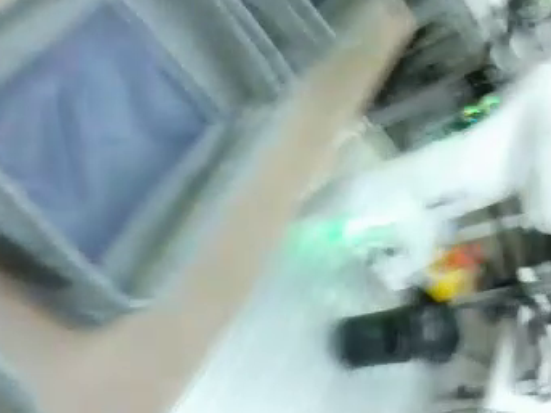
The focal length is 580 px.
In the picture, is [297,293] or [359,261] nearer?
[297,293]

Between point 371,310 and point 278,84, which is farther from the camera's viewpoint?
point 371,310

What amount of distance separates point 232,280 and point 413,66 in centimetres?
201.2

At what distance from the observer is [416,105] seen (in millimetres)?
1976

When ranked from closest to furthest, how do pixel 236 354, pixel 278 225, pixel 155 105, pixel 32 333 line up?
1. pixel 32 333
2. pixel 155 105
3. pixel 278 225
4. pixel 236 354

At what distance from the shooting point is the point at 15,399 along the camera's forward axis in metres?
0.304

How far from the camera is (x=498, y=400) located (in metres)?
0.965

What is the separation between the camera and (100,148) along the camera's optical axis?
464 mm

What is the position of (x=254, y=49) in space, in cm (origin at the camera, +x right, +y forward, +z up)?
(-1.9, 52.8, 14.6)

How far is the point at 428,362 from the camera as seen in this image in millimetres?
996

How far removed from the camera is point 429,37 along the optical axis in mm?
2138

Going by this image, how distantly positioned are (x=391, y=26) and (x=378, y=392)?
585mm

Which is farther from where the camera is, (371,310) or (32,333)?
(371,310)

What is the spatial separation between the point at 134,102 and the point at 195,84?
0.074m

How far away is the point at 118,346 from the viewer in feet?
1.426

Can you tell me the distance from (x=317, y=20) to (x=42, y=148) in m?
0.316

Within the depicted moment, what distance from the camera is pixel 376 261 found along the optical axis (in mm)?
904

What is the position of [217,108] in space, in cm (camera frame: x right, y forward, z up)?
(-5.5, 56.0, 9.6)

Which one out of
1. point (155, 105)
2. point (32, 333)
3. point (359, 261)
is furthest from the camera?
point (359, 261)

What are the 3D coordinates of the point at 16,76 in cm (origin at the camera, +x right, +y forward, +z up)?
(-20.3, 42.5, 10.8)

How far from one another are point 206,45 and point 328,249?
1.380 ft

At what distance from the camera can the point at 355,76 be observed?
0.780m

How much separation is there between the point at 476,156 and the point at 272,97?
358 millimetres
